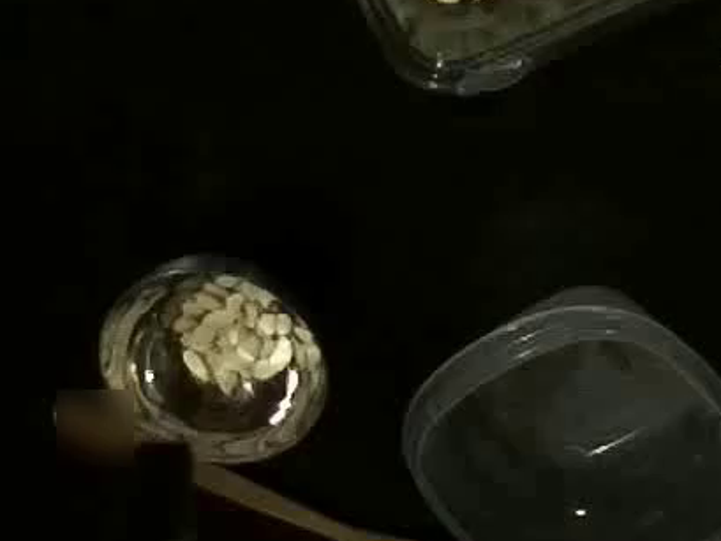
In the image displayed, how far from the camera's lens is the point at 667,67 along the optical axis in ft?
2.023

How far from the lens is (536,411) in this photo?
0.687 meters

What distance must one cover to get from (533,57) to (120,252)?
26.2 cm

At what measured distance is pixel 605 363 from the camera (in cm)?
66.6

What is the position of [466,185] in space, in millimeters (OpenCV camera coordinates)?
(52, -42, 659)

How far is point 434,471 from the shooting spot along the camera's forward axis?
0.654 metres

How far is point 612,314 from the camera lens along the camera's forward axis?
23.71 inches

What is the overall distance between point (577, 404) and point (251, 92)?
23.5 centimetres

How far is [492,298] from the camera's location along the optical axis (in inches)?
27.16

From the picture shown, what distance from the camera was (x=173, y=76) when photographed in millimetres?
643

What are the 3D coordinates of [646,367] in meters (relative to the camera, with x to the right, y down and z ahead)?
(0.141, 0.049, 0.648)

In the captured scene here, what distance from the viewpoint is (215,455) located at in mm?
696

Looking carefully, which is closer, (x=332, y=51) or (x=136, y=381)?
(x=332, y=51)

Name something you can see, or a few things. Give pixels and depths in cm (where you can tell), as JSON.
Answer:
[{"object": "clear plastic bowl", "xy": [587, 471]}, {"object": "clear tray", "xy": [468, 66]}, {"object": "small shiny metal bowl", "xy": [282, 416], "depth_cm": 67.5}]

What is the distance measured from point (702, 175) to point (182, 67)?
10.19 inches

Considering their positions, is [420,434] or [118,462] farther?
[118,462]

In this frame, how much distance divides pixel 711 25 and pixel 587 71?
57 millimetres
